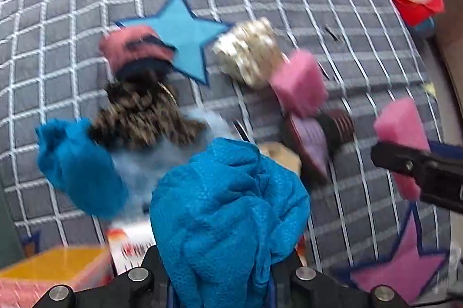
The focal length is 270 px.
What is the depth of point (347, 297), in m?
0.07
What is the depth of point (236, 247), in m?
0.07
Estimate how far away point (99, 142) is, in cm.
18.6
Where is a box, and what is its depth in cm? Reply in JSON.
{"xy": [11, 292], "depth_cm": 9.0}
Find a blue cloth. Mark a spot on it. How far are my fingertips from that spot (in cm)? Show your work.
Where the fingertips would meet: at (220, 226), depth ≈ 13.1 cm
Blue cloth: at (228, 214), depth ≈ 7.3 cm
Forward = object depth - fingertip depth = 7.3 - 13.1 = -5.8 cm
Right of the fingertips ≈ 0.2 cm
Down from the fingertips ≈ -1.9 cm
Distance = √(forward² + right² + down²) = √((-5.8)² + 0.2² + (-1.9)²) = 6.1 cm
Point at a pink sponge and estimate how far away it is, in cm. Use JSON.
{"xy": [300, 90], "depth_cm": 22.2}
